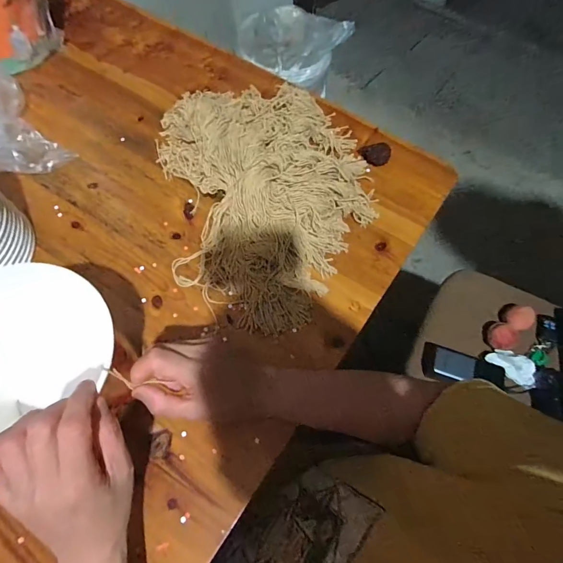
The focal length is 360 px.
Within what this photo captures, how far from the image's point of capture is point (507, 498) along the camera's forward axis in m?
0.21

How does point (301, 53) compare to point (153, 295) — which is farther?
point (301, 53)

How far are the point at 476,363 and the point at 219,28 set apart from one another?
3.875ft

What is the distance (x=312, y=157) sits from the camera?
1.587ft

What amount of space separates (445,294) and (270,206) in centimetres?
53.1

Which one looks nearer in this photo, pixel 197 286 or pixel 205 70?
pixel 197 286

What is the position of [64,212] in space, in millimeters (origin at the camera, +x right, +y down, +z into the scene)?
(-297, -94, 496)

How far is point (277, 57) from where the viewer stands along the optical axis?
110.5cm

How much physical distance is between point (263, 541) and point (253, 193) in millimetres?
392

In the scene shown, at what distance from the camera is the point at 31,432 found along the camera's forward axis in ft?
0.81

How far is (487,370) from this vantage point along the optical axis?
66.8 centimetres

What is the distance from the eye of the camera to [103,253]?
47.3cm

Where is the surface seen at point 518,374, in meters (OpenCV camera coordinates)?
(0.447, 0.175, 0.684)

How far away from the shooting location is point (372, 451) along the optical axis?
36.5cm

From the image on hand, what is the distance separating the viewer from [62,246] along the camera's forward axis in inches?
18.75

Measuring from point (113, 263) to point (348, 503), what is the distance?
38.1cm

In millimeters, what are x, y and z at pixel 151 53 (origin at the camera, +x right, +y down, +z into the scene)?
(-226, -397, 633)

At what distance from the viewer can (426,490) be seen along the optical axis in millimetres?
263

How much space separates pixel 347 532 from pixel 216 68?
67.4 centimetres

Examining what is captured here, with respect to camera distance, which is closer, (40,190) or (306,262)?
(306,262)

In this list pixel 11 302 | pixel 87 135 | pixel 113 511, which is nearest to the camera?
pixel 113 511

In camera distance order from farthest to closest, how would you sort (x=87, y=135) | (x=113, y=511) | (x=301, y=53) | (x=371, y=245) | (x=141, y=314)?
(x=301, y=53)
(x=87, y=135)
(x=371, y=245)
(x=141, y=314)
(x=113, y=511)

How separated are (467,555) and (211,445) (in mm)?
253
